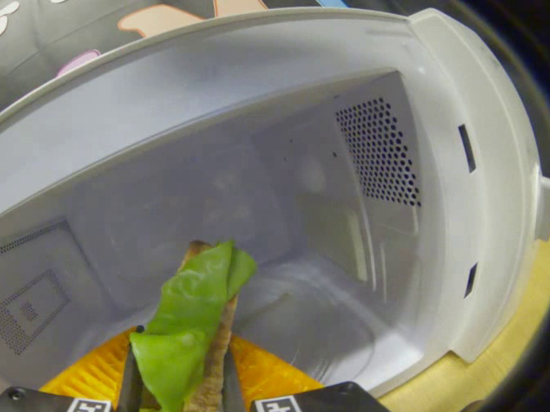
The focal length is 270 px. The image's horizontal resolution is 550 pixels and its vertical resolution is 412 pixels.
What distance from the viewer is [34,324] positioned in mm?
147

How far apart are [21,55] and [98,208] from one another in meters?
0.597

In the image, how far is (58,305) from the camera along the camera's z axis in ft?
0.668

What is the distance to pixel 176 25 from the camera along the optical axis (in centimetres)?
40.9

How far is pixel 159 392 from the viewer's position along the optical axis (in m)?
0.065

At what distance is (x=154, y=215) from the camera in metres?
0.344

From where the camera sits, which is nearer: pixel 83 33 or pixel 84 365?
pixel 84 365

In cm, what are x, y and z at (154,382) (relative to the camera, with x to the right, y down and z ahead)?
(-3.6, 7.2, 6.7)

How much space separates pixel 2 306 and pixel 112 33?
62.2cm

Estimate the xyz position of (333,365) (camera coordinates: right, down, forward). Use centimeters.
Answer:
(5.4, 12.2, 15.2)

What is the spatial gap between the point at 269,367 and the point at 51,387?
86mm

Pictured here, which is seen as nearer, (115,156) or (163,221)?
(115,156)

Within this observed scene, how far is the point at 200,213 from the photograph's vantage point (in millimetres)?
359

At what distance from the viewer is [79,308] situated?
23.8cm

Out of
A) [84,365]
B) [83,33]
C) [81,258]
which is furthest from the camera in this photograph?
[83,33]

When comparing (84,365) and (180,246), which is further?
(180,246)

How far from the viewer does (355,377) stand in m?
0.135

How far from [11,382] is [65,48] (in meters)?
0.712

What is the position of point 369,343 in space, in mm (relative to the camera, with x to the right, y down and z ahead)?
(81, 107, 161)

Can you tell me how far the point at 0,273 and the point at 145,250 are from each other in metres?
0.223

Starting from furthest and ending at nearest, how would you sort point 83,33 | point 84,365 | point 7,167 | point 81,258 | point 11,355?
point 83,33
point 81,258
point 11,355
point 84,365
point 7,167

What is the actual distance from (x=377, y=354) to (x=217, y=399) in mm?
122

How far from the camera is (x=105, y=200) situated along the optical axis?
0.313 m
